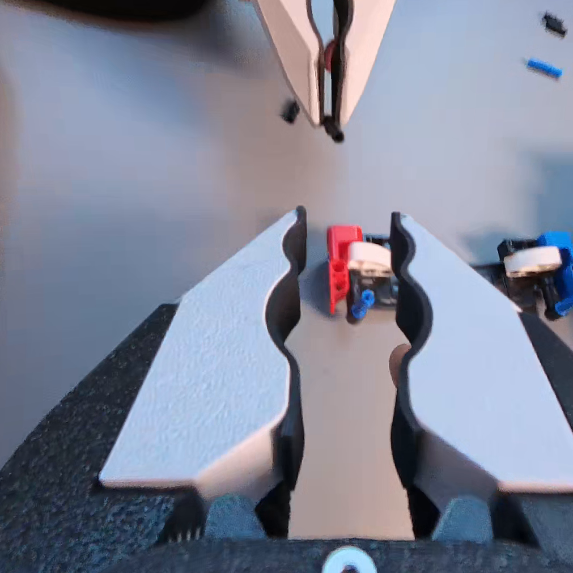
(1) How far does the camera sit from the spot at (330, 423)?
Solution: Approx. 7.3in
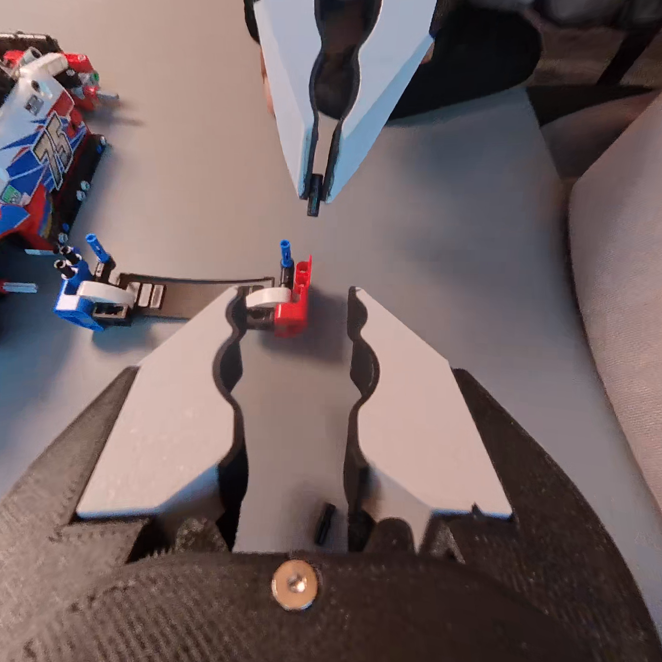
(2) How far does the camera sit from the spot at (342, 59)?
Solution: Approx. 10.3in
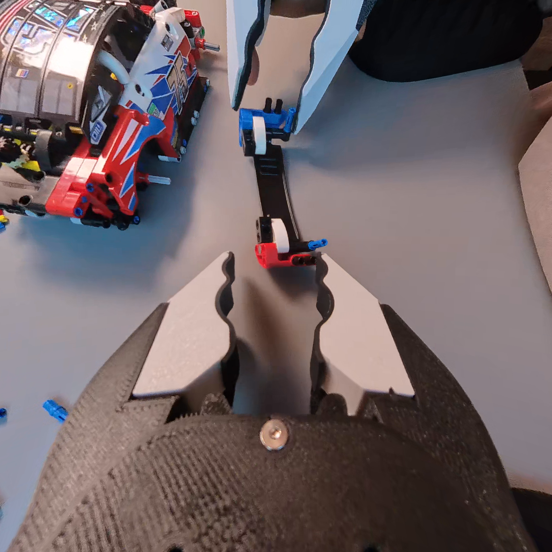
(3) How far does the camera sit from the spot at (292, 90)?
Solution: Approx. 8.6in
